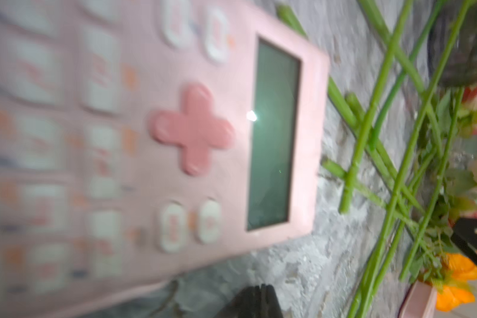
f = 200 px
move to the green stem at <389, 57> in tool frame: 9 centimetres right, then 10 centimetres up, then 9 centimetres forward
horizontal and vertical TCP correction for the pink calculator: 3 centimetres left, then 8 centimetres up
